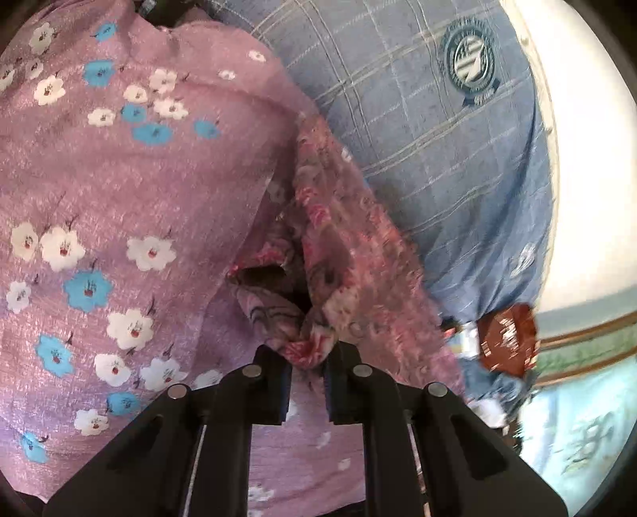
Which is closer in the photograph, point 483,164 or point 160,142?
point 160,142

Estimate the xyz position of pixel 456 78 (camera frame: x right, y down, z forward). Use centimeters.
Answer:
(20.2, -25.4, 21.8)

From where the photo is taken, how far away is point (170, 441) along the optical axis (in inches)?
1.75

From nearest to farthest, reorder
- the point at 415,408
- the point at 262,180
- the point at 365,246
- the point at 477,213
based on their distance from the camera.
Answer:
1. the point at 415,408
2. the point at 262,180
3. the point at 365,246
4. the point at 477,213

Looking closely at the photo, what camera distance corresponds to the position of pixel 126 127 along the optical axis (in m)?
0.105

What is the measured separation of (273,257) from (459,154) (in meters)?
0.352

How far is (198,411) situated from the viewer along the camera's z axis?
63mm

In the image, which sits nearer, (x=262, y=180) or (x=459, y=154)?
(x=262, y=180)

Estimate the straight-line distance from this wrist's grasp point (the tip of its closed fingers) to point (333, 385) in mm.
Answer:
56

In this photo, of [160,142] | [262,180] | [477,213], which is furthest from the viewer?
[477,213]

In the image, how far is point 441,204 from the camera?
1.227 ft

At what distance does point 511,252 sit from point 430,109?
1.325 feet

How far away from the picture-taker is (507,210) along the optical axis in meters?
0.364

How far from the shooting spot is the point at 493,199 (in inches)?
13.86

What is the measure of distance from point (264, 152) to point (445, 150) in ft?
0.930

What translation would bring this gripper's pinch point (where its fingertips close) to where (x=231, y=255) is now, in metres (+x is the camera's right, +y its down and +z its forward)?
(-0.053, -0.039, 0.026)

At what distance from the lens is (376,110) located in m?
0.291

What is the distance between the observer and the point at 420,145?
314mm

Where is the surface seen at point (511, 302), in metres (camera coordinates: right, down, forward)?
(0.635, 0.128, 0.566)

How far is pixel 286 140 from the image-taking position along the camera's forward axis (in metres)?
0.219

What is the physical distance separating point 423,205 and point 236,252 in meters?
0.344

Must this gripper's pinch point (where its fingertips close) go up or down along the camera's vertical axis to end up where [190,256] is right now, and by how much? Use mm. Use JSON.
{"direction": "up", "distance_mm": 38}

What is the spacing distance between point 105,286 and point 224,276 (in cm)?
7.7

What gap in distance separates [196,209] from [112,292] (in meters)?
0.075

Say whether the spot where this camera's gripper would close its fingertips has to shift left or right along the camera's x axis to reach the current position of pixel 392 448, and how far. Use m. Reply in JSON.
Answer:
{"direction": "right", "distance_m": 0.021}

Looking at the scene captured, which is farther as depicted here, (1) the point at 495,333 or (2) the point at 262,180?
(1) the point at 495,333

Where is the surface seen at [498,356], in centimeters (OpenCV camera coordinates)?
(62.7, 31.5, 58.3)
